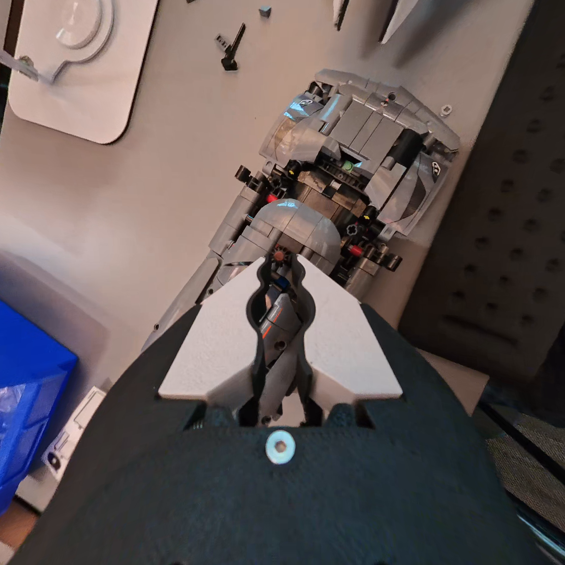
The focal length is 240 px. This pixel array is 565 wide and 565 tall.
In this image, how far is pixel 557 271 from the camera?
0.167 meters

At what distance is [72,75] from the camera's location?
25.8 centimetres

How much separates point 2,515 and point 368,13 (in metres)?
0.669

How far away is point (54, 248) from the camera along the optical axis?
280mm

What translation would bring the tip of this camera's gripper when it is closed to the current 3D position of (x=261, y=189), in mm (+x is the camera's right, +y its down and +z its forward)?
(-16, -55, 29)

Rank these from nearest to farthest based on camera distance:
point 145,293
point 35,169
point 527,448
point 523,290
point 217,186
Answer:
point 523,290 < point 217,186 < point 145,293 < point 35,169 < point 527,448

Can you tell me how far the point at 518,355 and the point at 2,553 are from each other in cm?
56.8

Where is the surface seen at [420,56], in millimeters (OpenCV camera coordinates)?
(114, -186, 195)

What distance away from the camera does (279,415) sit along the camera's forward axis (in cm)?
18.4

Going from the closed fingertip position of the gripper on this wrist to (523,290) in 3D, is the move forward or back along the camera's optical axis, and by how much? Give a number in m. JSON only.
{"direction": "forward", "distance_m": 0.021}

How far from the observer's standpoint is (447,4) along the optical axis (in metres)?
0.189

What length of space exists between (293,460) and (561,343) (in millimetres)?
363

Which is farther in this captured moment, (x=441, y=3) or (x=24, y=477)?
(x=24, y=477)

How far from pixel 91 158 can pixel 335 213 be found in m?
0.282

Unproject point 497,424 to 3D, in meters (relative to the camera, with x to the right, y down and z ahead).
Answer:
(0.654, 0.432, 0.721)

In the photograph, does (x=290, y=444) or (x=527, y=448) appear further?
(x=527, y=448)

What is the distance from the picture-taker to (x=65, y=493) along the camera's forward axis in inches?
1.81

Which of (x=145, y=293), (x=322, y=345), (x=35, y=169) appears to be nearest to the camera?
(x=322, y=345)

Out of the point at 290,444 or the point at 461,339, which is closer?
the point at 290,444

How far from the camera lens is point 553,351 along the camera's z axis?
259 mm

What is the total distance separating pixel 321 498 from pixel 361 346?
4.3 cm

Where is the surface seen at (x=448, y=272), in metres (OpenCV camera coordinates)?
(0.128, -0.008, 0.183)

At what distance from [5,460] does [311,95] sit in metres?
0.440

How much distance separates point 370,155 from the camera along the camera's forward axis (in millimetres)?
157

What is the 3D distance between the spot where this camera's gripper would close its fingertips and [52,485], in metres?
0.421

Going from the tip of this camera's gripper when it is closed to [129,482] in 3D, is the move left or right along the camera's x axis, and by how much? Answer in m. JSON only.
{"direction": "left", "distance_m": 0.029}

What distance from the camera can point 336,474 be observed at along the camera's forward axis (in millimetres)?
45
